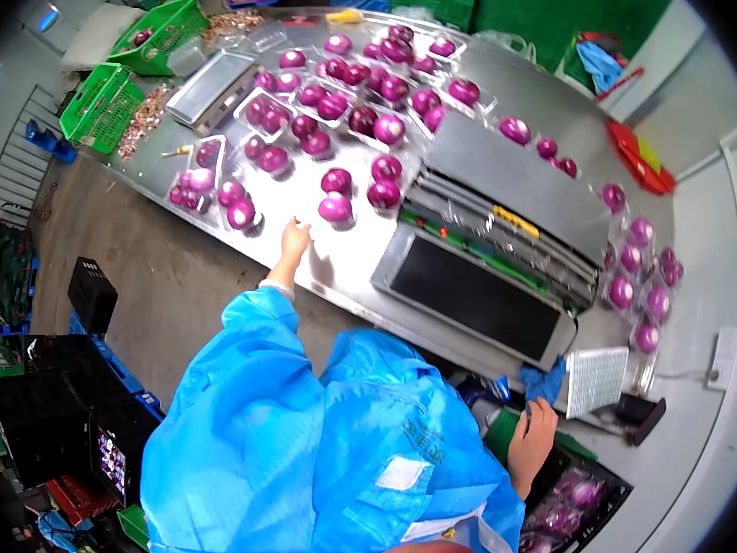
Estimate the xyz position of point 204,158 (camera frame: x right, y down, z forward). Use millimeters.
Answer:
(-450, -329, 640)

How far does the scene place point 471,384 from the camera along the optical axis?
112.8cm

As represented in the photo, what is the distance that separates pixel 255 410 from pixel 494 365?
1.913 ft

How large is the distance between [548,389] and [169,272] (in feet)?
6.555

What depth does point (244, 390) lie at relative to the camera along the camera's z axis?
0.749ft

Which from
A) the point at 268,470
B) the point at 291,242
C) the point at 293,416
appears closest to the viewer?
the point at 268,470

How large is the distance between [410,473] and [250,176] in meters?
0.838

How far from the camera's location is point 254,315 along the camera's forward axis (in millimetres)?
422

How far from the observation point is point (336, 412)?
0.221 meters

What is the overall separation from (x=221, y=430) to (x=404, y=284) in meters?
0.541

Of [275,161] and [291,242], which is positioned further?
[275,161]

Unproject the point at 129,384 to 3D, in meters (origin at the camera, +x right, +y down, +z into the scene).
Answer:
(-1.619, 0.743, 1.304)

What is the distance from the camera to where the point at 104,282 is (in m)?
1.473

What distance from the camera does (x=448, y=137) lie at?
588 millimetres

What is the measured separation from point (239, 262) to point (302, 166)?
96.1cm

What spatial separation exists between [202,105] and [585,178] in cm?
124.0

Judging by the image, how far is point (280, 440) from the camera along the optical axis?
0.556 feet

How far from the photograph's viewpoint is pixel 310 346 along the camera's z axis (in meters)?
1.489

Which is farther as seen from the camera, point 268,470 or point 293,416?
point 293,416

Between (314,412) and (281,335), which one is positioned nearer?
(314,412)

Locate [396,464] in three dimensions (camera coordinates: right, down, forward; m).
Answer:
(0.023, 0.144, 0.183)

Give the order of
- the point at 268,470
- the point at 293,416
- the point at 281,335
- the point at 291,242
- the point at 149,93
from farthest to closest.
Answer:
the point at 149,93
the point at 291,242
the point at 281,335
the point at 293,416
the point at 268,470

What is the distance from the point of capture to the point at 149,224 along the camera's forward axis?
1556 millimetres
